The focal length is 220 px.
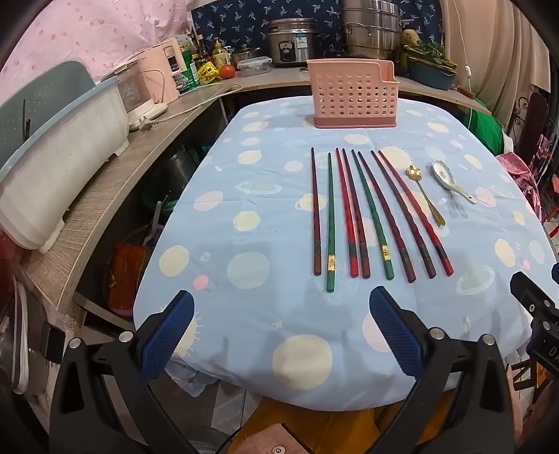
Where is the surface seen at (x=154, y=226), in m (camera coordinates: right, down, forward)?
(-0.363, -0.001, 0.549)

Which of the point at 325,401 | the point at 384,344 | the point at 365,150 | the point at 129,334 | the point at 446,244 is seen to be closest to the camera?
the point at 129,334

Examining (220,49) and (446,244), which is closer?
(446,244)

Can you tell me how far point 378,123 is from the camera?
0.39m

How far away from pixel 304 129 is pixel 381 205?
256 millimetres

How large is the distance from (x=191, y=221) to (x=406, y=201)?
0.994 ft

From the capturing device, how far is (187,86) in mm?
698

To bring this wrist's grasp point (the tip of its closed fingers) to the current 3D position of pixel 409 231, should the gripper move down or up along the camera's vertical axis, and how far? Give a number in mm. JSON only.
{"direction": "up", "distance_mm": 29}

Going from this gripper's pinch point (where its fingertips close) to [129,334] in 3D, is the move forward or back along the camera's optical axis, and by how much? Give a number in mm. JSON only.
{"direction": "back", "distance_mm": 67}

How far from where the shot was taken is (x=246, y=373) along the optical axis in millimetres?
160

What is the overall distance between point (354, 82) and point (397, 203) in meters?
0.25

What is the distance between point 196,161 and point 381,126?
1.974 feet

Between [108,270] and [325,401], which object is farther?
[108,270]

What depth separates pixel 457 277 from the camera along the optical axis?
0.17 metres

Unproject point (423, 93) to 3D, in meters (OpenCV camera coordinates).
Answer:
(0.510, -0.474, 0.525)

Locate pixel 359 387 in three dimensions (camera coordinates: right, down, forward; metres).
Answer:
(0.068, 0.137, 0.137)

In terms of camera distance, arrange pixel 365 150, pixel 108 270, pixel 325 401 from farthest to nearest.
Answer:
1. pixel 108 270
2. pixel 365 150
3. pixel 325 401

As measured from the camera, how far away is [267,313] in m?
0.20

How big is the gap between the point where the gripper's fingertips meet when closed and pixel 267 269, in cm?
9.8

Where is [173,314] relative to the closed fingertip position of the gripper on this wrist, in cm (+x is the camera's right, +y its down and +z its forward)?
(-4.8, 0.5, -4.7)

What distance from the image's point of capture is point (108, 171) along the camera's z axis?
332mm

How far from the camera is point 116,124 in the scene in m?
0.33

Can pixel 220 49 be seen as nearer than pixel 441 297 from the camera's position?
No

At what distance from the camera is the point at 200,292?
22.0 cm

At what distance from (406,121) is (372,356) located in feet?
1.62

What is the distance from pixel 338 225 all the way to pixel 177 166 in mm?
544

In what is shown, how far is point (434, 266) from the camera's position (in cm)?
19.1
